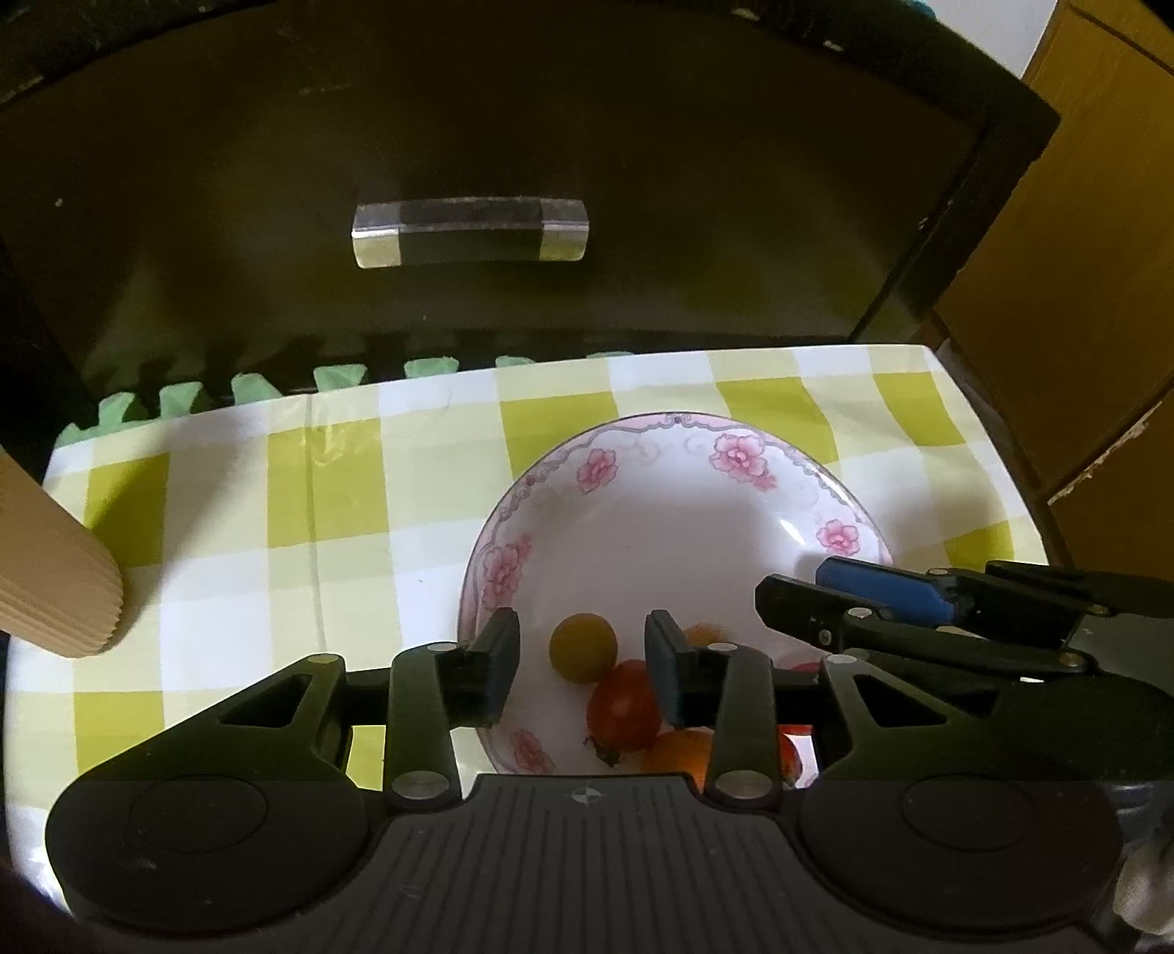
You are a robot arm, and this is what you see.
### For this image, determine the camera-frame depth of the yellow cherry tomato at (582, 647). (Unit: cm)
approx. 18.5 cm

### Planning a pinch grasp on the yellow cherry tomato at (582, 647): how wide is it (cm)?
approx. 2.6 cm

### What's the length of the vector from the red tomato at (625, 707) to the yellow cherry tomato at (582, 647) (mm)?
approx. 26 mm

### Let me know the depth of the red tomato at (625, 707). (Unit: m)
approx. 0.175 m

